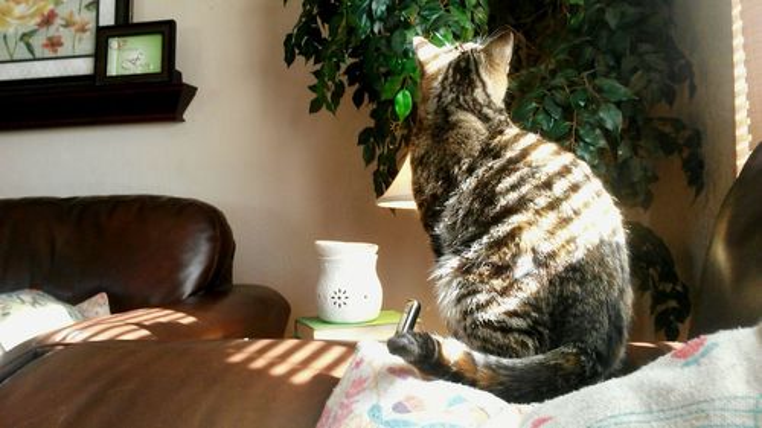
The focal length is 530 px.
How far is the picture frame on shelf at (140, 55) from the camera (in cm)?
176.4
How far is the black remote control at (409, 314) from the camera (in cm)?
89.5
